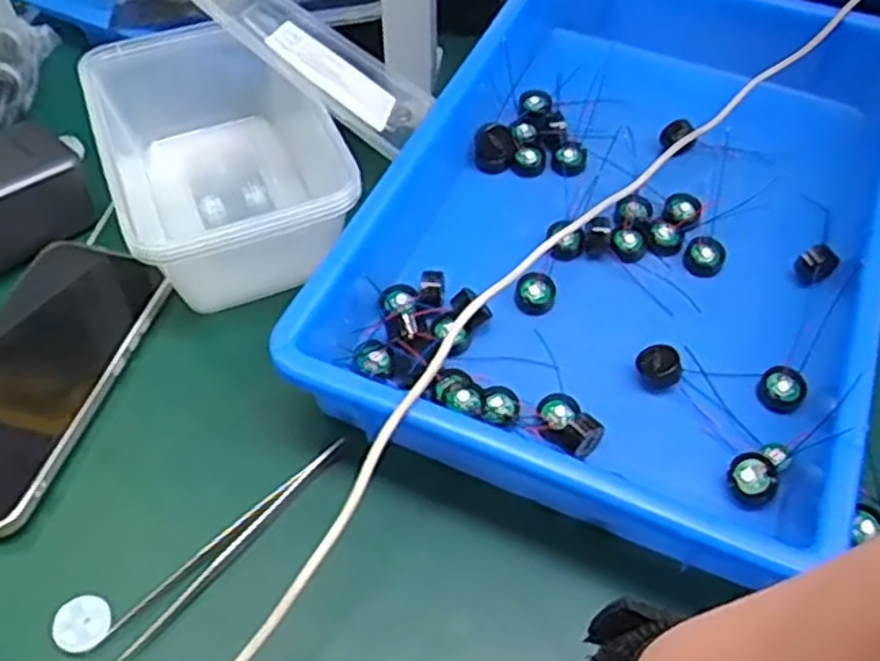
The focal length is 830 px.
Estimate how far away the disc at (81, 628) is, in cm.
33.2
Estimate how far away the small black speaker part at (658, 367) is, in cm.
40.9
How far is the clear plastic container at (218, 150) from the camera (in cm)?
46.3
